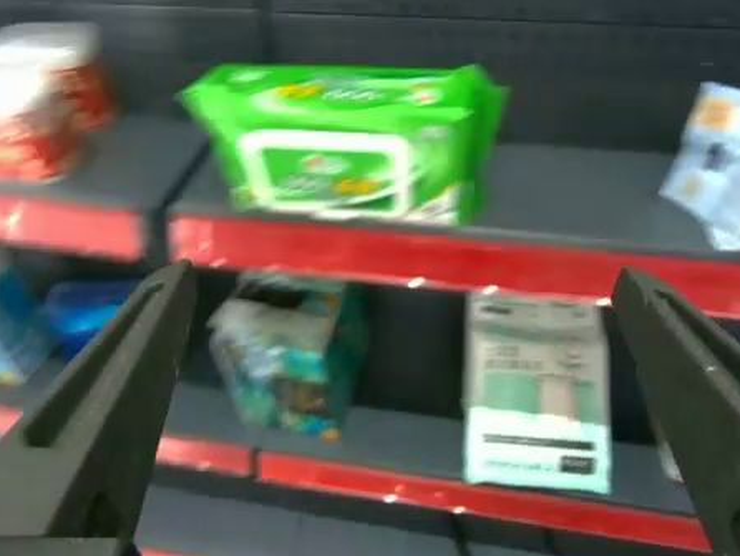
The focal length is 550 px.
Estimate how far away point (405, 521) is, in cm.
96.5
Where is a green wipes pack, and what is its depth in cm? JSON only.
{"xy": [342, 141], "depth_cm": 35.8}
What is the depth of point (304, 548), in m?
0.944
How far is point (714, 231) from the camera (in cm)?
40.4
